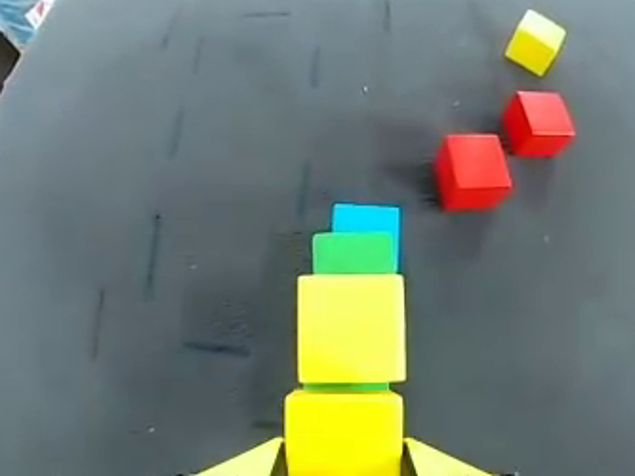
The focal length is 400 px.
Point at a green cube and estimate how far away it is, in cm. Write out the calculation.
Location: (338, 254)
Endpoints: (313, 253), (393, 253)
Span in pixels = 393 - 313 = 80 px
True span ≈ 3.0 cm
Distance from the camera = focal length × true span / span in pixels = 400 × 3.0 / 80 = 15.0 cm
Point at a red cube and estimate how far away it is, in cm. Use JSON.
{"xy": [538, 126], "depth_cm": 19.0}
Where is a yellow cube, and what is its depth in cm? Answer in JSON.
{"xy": [344, 435], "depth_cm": 10.7}
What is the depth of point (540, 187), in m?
0.22
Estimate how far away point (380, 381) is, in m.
0.10
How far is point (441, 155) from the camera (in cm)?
20.2
